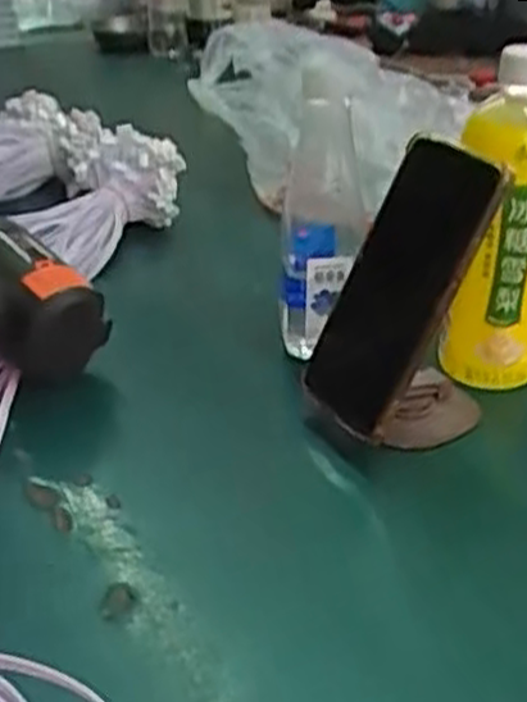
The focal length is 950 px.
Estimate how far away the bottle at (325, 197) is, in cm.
60.8
